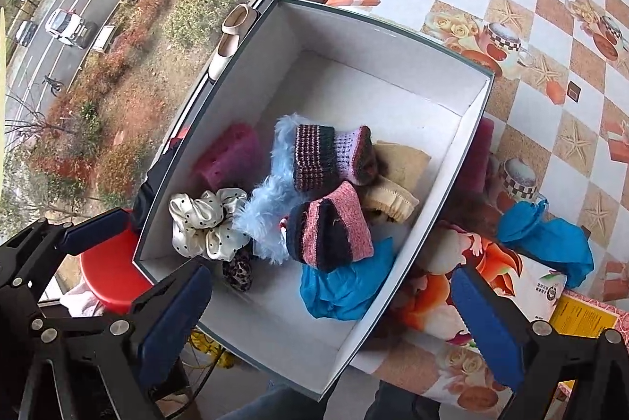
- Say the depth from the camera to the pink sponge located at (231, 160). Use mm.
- Close to 258 millimeters.
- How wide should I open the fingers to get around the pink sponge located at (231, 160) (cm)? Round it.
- 6 centimeters
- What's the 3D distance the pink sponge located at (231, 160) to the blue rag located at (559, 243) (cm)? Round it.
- Just about 31 centimeters.
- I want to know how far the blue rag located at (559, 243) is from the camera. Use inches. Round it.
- Its depth is about 8 inches.
